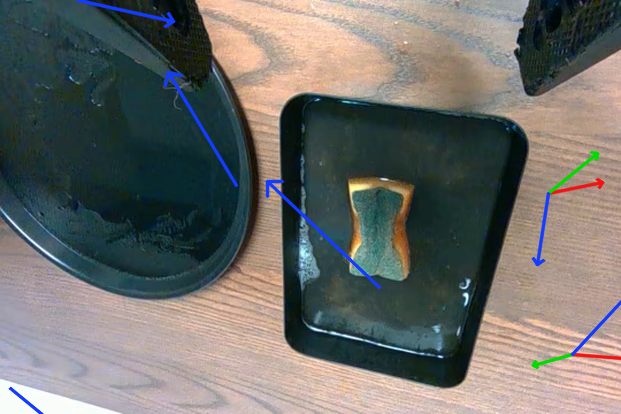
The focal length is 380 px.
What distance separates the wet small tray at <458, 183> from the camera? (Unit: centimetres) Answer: ~31.8 cm
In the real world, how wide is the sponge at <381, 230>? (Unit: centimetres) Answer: ~4.5 cm
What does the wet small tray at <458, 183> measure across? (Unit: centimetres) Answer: ~19.1 cm
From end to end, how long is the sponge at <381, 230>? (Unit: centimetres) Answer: ~8.9 cm
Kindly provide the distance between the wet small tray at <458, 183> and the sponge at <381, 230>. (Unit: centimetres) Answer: ~7.7 cm
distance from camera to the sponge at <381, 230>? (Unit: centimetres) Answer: ~32.2 cm
